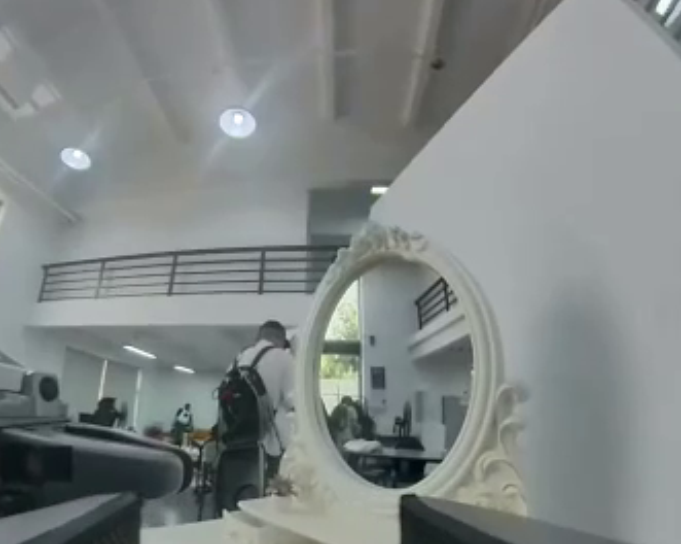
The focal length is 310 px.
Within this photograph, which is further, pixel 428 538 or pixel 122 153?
pixel 122 153

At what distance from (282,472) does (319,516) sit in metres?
0.167

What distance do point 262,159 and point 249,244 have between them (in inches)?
58.65

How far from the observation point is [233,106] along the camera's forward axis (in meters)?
4.320

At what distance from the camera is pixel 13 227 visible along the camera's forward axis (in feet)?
11.470

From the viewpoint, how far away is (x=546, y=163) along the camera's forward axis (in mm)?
835

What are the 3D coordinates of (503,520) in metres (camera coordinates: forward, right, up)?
(0.059, 0.044, -0.058)

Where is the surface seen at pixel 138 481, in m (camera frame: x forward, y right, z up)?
(0.110, -0.099, -0.102)

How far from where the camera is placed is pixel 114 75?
3379mm

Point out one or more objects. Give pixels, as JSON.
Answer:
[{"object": "oval mirror", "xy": [416, 359]}]

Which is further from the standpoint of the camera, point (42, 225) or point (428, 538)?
point (42, 225)

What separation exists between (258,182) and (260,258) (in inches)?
63.62

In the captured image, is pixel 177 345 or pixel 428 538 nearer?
pixel 428 538

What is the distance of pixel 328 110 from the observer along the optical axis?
4.703 meters

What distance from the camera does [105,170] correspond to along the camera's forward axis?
172.45 inches

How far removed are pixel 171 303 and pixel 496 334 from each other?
4589mm

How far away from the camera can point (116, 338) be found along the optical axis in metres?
4.263

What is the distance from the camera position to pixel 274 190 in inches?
212.53
